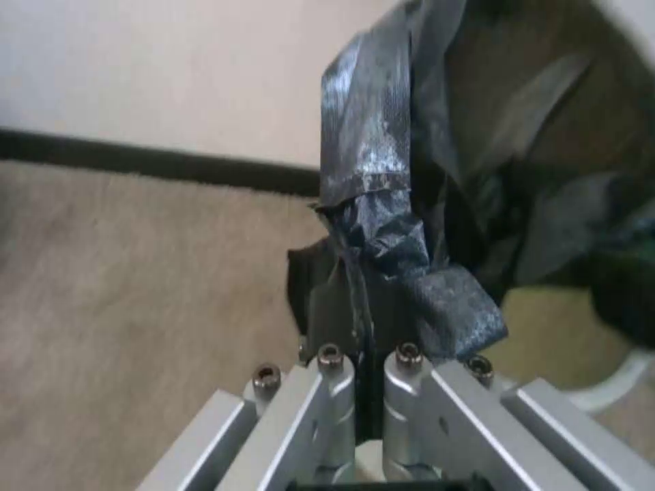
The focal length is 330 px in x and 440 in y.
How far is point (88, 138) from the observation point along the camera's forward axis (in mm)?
623

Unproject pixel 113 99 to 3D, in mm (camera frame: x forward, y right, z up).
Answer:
(581, -376, 198)

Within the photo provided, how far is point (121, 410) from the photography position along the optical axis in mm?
434

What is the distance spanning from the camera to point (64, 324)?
0.485m

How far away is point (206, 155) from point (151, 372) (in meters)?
0.321

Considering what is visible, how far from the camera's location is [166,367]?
1.545 feet

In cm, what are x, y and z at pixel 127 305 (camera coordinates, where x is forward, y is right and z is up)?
(51.4, -30.9, -6.6)

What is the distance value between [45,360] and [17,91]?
0.369 m

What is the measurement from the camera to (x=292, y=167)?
0.658 metres

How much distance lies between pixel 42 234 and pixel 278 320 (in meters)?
0.421

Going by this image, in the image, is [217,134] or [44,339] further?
[217,134]

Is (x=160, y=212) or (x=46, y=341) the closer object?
(x=46, y=341)

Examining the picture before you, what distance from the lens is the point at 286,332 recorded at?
526mm

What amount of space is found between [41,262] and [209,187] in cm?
28.4

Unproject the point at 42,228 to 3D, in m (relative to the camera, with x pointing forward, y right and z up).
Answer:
(0.566, -0.490, 0.027)

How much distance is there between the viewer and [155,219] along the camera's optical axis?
0.606 metres

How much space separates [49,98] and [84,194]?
0.132 m

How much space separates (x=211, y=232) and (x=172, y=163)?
0.461 feet

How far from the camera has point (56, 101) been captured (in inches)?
22.78

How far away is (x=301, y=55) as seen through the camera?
53.5 centimetres
